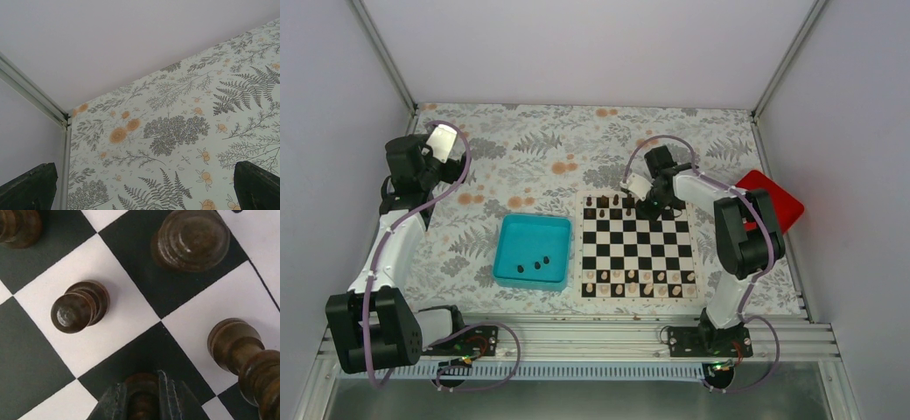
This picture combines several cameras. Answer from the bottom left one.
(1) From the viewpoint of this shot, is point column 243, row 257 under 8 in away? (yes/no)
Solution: yes
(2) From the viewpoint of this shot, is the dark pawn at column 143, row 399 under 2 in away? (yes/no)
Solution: no
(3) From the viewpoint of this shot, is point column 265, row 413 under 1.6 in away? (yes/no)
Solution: no
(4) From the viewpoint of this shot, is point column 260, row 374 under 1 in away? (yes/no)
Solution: no
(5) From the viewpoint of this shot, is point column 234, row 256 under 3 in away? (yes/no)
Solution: no
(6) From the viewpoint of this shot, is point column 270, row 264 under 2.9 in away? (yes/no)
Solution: no
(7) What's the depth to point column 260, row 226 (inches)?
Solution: approx. 3.8 in
